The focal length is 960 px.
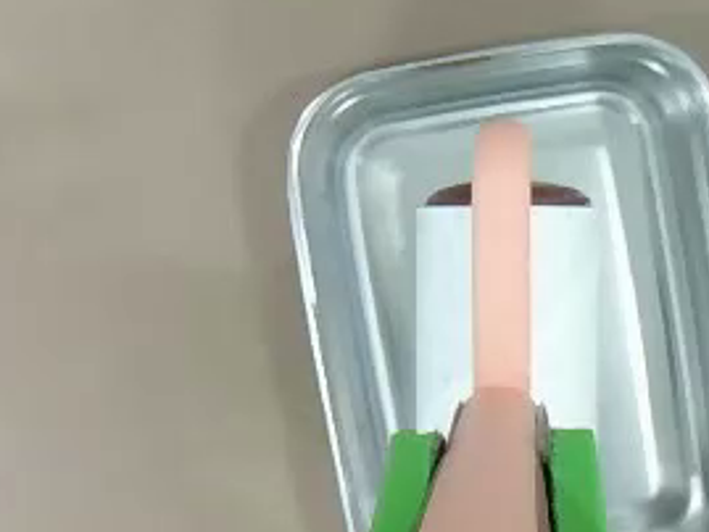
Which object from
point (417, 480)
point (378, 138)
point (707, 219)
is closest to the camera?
point (417, 480)

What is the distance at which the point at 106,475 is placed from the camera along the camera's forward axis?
34.3cm

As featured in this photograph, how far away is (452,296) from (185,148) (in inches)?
6.45

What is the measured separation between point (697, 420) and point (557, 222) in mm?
149

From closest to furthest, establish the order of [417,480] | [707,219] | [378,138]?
[417,480] → [707,219] → [378,138]

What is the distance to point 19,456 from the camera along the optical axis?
1.137 ft

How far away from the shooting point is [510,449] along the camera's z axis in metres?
0.134

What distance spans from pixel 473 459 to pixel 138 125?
0.237 meters

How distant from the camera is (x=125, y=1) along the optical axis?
333 mm

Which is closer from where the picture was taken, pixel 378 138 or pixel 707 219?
pixel 707 219

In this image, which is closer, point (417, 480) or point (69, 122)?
point (417, 480)

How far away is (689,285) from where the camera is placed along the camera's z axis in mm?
307

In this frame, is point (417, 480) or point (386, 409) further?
point (386, 409)

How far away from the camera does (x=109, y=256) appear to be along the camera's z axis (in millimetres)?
338

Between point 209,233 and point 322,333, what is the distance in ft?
0.261

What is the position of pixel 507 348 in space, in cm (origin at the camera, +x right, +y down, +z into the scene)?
(2.5, 1.4, 15.6)

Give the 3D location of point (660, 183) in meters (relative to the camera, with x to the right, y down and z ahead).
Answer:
(0.103, -0.028, 0.311)

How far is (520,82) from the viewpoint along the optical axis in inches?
11.49

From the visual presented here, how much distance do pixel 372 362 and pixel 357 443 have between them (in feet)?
0.113

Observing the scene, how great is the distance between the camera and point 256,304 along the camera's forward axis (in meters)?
0.333

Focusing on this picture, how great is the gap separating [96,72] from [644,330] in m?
0.215

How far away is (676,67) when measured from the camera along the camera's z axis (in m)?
0.260

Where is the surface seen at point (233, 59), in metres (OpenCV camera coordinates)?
(-0.043, -0.072, 0.330)
